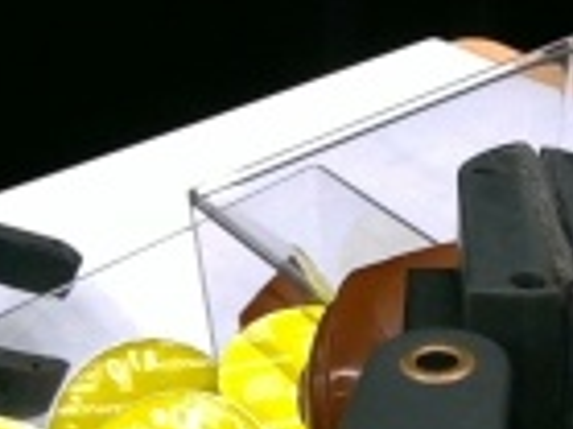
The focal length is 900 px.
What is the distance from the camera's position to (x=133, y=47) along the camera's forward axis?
4.000 feet

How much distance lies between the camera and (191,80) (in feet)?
4.255

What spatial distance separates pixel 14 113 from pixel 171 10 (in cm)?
23.6

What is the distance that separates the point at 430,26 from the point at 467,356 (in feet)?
4.830

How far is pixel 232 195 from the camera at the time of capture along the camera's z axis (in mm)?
288

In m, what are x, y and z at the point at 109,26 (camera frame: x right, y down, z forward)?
(-0.215, -0.237, 1.185)

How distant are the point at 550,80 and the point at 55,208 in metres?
0.270

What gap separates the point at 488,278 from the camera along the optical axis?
0.082 metres

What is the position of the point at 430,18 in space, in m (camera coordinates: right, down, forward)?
(0.244, -0.329, 1.481)

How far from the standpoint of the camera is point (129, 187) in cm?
51.2

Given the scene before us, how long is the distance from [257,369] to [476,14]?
1.346 meters

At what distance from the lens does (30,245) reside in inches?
14.19

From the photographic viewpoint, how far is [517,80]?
1.169ft

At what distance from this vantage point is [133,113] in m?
1.265

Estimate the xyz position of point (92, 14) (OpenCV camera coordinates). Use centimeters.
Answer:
(-23.1, -24.8, 116.6)

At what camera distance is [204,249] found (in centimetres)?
29.2
